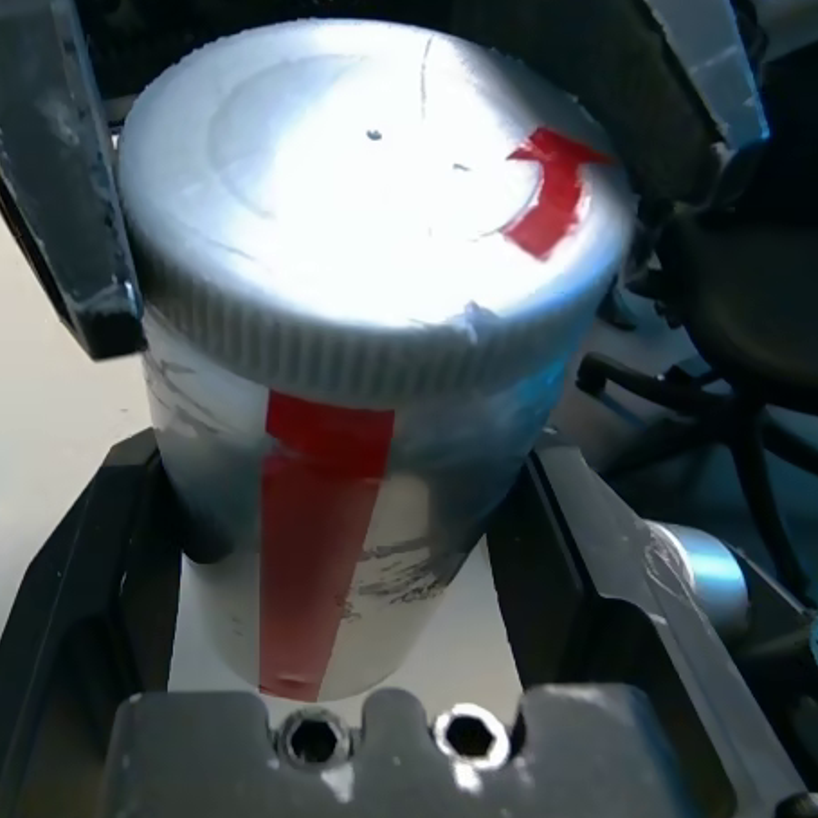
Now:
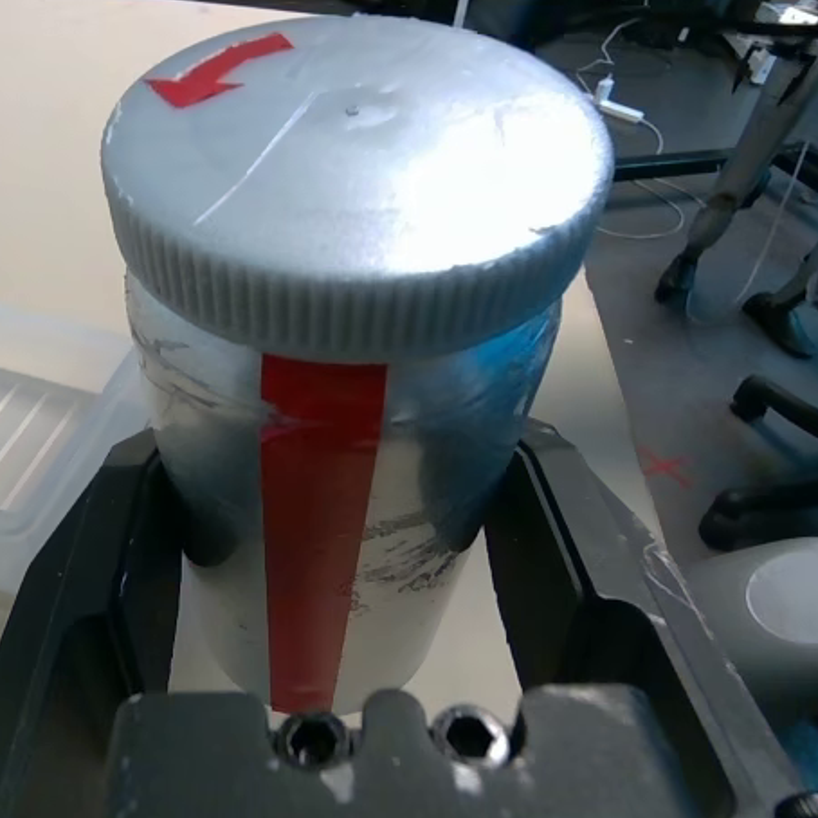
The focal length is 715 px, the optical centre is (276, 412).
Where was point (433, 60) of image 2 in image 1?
moved
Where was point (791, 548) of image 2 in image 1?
hidden
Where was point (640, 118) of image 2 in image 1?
hidden
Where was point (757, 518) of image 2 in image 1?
[613, 482]
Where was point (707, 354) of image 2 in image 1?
hidden
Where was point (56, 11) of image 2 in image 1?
out of view
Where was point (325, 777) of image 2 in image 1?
on the gripper
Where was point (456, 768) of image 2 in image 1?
on the gripper
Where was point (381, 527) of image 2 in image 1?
on the gripper
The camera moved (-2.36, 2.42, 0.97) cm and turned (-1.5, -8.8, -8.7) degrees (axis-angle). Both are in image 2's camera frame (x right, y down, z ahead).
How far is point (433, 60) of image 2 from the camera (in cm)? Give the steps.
Match in image 1: it moved, so can't triangulate
Depth ≈ 8.3 cm
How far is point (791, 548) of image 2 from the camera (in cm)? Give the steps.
Match in image 1: hidden, so can't triangulate
Depth ≈ 40.2 cm
